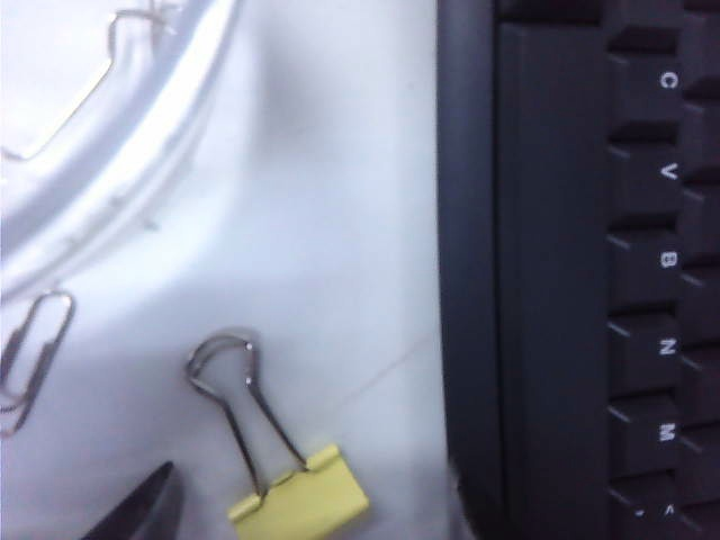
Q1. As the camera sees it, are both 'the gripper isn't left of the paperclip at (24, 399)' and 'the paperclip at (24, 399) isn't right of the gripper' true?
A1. Yes.

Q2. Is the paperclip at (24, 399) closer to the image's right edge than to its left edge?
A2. No.

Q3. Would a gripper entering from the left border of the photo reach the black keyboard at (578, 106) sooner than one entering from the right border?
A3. No.

